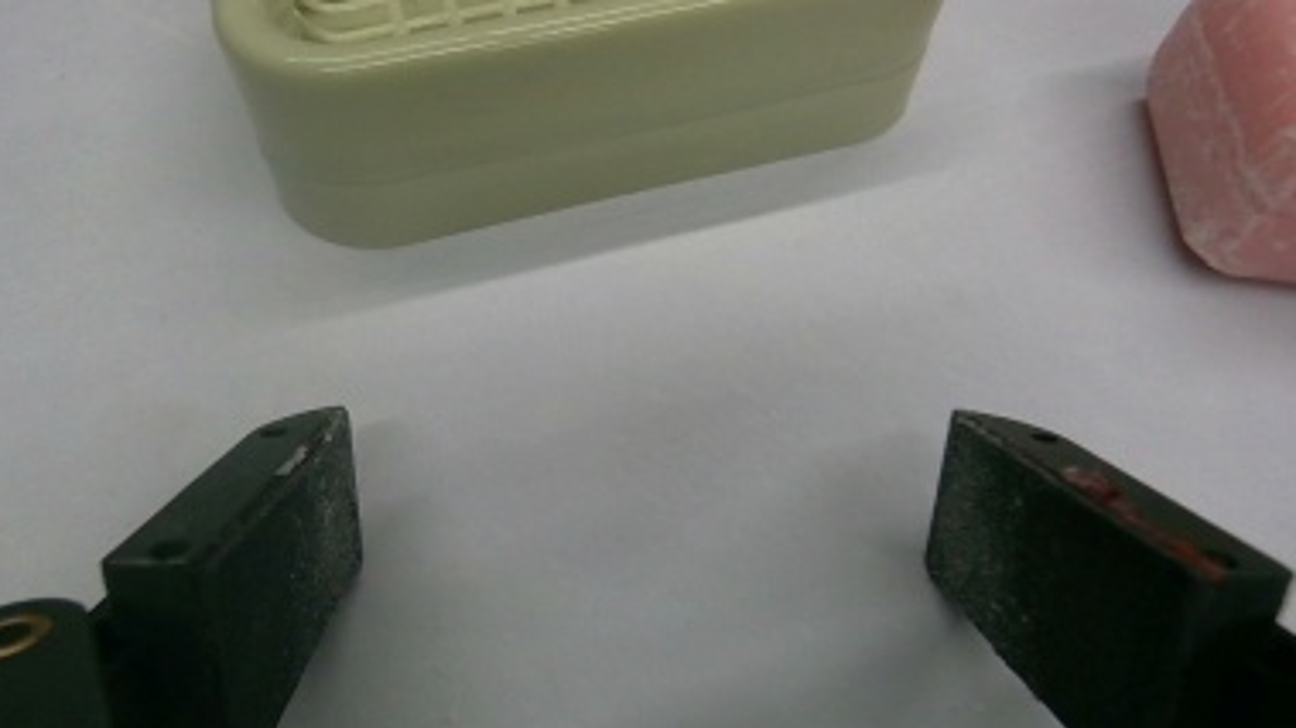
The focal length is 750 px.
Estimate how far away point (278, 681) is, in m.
0.070
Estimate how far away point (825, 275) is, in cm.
12.4
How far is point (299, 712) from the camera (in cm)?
9.1
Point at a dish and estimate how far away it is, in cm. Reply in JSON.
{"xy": [583, 111], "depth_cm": 11.5}
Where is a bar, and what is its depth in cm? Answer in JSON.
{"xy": [1236, 145], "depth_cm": 11.3}
